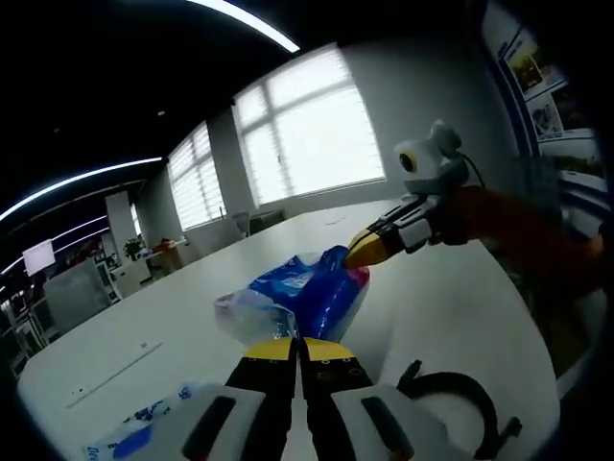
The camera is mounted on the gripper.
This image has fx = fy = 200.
How far is the blue plastic pack seen at column 307, row 292 away from the white table seen at column 451, row 298? Answer in a sentence.

The segment joining the blue plastic pack seen at column 307, row 292 and the white table seen at column 451, row 298 has a length of 0.23 m.

camera to the blue plastic pack seen at column 307, row 292 distance pls
Answer in a sentence.

The picture puts the blue plastic pack seen at column 307, row 292 at a depth of 0.15 m.

Could you check which is nearer to the camera, the point at column 397, row 340 or the white table seen at column 451, row 298? Answer in a sentence.

Between the point at column 397, row 340 and the white table seen at column 451, row 298, the one more in the foreground is the point at column 397, row 340.

